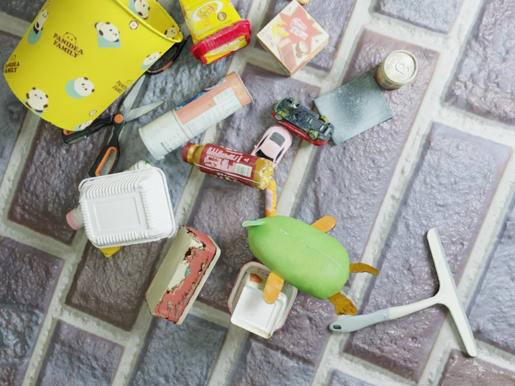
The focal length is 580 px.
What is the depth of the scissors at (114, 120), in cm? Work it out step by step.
Edge pixels: (61, 136), (146, 77)
Real size across the line of sight ~ 20.3 cm
Size in pixels = sqrt((146 - 61)**2 + (136 - 77)**2) = 103 px
Depth = focal length * real size / size in pixels = 580 * 20.3 / 103 = 114.3 cm
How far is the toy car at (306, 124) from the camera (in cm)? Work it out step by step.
Edge pixels: (275, 103), (330, 138)
Real size across the line of sight ~ 12.1 cm
Size in pixels = sqrt((330 - 275)**2 + (138 - 103)**2) = 65 px
Depth = focal length * real size / size in pixels = 580 * 12.1 / 65 = 108.0 cm
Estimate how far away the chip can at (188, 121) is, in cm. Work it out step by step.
Edge pixels: (145, 147), (244, 86)
Real size across the line of sight ~ 21.8 cm
Size in pixels = sqrt((244 - 145)**2 + (147 - 86)**2) = 116 px
Depth = focal length * real size / size in pixels = 580 * 21.8 / 116 = 109.0 cm
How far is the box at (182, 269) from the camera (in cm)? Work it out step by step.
Edge pixels: (205, 233), (159, 317)
Real size across the line of sight ~ 18.0 cm
Size in pixels = sqrt((205 - 159)**2 + (317 - 233)**2) = 96 px
Depth = focal length * real size / size in pixels = 580 * 18.0 / 96 = 108.8 cm
